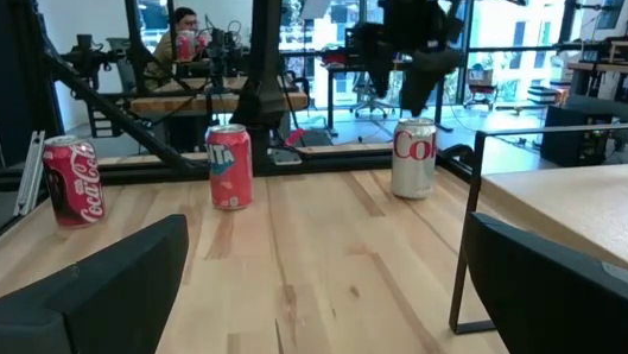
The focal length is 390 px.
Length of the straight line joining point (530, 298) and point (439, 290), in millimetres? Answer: roughly 338 millimeters
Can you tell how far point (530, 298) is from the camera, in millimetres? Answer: 89 millimeters, roughly.
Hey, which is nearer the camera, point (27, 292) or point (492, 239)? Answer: Should be point (27, 292).
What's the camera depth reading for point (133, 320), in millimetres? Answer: 77 millimeters from the camera.
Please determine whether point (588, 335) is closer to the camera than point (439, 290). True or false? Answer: True.
